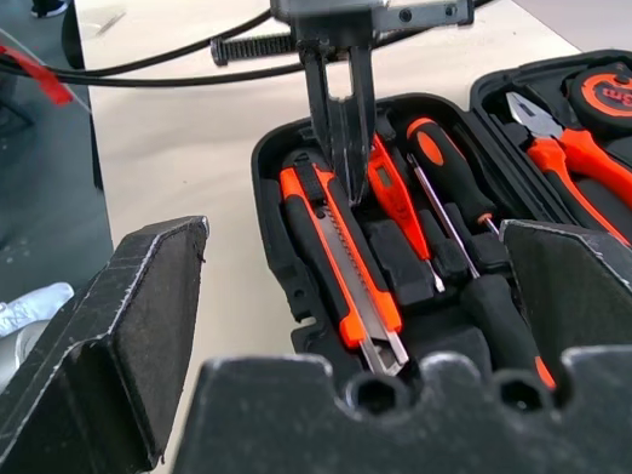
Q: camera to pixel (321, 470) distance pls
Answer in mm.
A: Approximately 42 millimetres.
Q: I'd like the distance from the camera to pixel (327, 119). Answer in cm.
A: Its depth is about 23.5 centimetres.
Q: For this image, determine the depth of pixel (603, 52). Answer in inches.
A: Looks like 12.9 inches.
